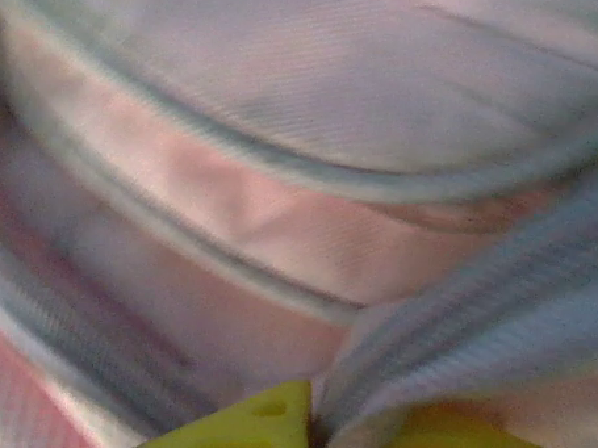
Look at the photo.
The surface at (x=284, y=276) from the surface at (x=229, y=231), distance (inches)? Just the number.
=> 0.8
What's the camera's distance to the surface at (x=385, y=402) (inches)? Just the number.
=> 3.1
How far is the surface at (x=333, y=229) from where the picture was taken (inches)? Just the number.
=> 4.9
Please tell me the depth of the surface at (x=284, y=276) as seen from the camera. (in inches) Just the number.
=> 5.2
How far is the surface at (x=333, y=229) from the surface at (x=287, y=174) (inches)? Just the number.
=> 0.7
